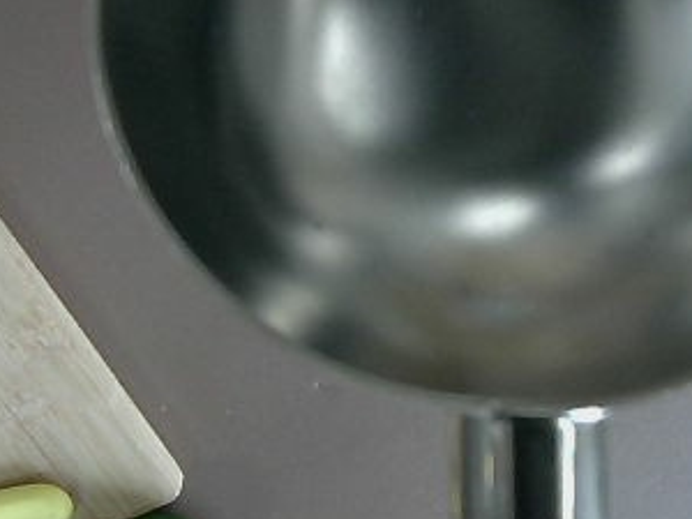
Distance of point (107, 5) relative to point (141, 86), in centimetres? 1.2 centimetres
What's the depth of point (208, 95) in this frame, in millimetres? 133 millimetres
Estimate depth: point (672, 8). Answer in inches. 5.0 inches
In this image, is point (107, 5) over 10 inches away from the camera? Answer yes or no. No
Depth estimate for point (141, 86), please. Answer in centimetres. 13.4 centimetres
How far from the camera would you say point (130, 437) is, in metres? 0.405 metres
